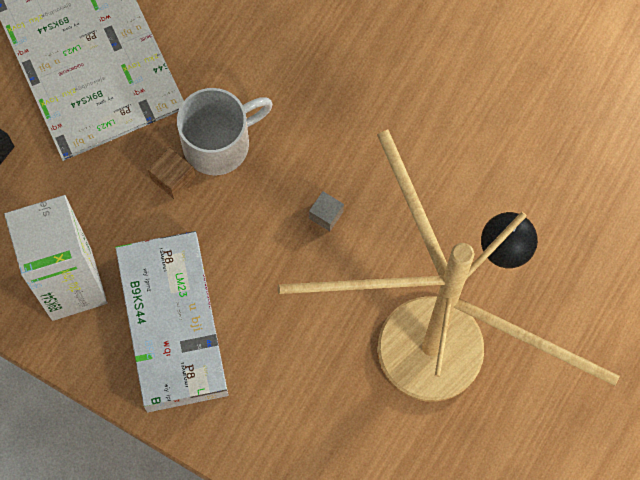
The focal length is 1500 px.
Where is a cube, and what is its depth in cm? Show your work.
Pixel: (171, 172)
Edges: (157, 159), (185, 185)
Size in the image = √((185 − 157)² + (185 − 159)²) = 38 px
Physical size ≈ 4.5 cm
Distance = focal length × physical size / size in the image = 1500 × 4.5 / 38 = 177.6 cm
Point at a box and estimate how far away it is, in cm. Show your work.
Pixel: (171, 322)
Edges: (154, 239), (186, 404)
Size in the image = √((186 − 154)² + (404 − 239)²) = 168 px
Physical size ≈ 19.1 cm
Distance = focal length × physical size / size in the image = 1500 × 19.1 / 168 = 170.5 cm
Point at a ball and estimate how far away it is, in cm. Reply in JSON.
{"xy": [513, 242], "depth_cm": 148.2}
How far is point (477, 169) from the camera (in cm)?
177.8
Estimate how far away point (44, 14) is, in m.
1.824
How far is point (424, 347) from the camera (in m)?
1.680
